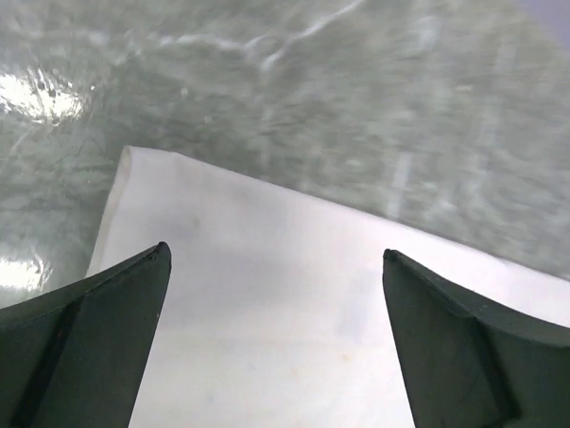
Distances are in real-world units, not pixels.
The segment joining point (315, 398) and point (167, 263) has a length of 0.230 m.
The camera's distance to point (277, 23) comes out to 0.238 m.
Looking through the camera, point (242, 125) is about 0.241 m away.
